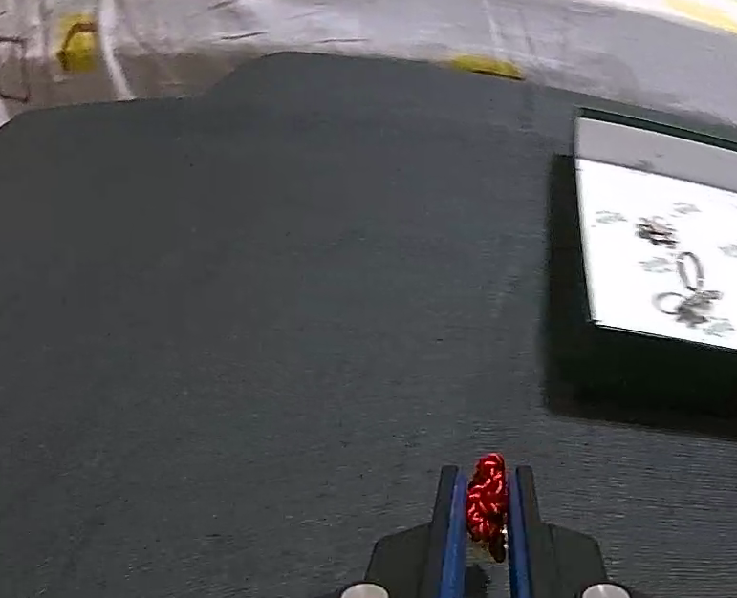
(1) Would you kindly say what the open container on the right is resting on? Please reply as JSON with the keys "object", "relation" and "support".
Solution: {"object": "open container", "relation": "on", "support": "dark grey surface"}
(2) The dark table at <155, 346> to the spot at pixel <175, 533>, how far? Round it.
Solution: 0.09 m
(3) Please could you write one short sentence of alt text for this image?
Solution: A gripper holds a shiny red knotted item above a dark surface, near a container with small metallic items inside.
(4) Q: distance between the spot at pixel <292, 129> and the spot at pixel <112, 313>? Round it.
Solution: 0.19 m
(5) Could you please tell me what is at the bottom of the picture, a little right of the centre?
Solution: A robot gripper holding something
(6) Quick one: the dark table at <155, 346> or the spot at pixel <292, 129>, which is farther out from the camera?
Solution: the spot at pixel <292, 129>
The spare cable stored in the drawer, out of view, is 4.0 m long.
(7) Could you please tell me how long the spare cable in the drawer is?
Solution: 4.0 m
